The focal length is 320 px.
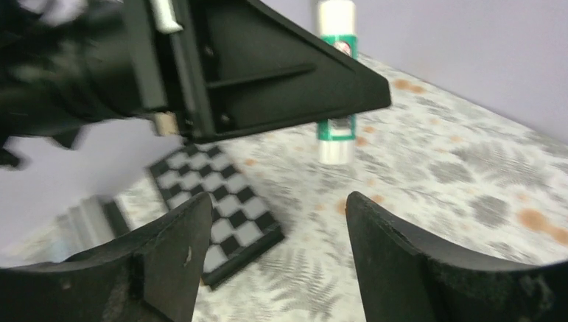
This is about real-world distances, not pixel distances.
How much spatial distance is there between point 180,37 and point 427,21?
0.654 meters

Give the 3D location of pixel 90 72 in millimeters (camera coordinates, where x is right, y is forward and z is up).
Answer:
(-92, 149, 42)

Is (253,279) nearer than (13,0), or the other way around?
(13,0)

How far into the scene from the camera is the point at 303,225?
0.575 meters

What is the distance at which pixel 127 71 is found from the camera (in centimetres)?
14.7

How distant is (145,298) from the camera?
7.7 centimetres

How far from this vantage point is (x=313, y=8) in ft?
2.767

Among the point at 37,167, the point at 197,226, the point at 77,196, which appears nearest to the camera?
the point at 197,226

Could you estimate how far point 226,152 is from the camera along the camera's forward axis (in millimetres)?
726

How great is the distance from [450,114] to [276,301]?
511mm

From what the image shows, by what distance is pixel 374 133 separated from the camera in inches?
26.67

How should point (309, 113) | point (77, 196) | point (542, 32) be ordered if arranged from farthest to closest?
point (77, 196) > point (542, 32) > point (309, 113)

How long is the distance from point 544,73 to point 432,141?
0.206 m

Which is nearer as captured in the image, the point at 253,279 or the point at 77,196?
the point at 253,279

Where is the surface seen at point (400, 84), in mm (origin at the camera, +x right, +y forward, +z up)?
(275, 755, 181)

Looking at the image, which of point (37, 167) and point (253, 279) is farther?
point (37, 167)

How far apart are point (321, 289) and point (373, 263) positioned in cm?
43.0

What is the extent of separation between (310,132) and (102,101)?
0.579 m

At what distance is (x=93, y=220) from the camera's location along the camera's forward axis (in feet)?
2.214

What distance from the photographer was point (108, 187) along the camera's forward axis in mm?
740

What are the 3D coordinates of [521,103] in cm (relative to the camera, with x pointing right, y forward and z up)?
(44.8, 59.9, 10.8)

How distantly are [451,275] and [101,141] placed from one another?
2.448ft

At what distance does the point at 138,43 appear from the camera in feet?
0.428
